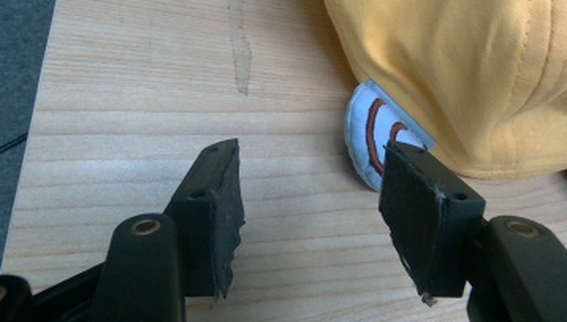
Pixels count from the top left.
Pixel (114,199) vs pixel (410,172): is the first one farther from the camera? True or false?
True.

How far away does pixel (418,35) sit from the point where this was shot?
132 mm.

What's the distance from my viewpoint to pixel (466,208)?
71 mm.

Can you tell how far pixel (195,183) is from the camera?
79 mm.

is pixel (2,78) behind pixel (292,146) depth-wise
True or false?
True.

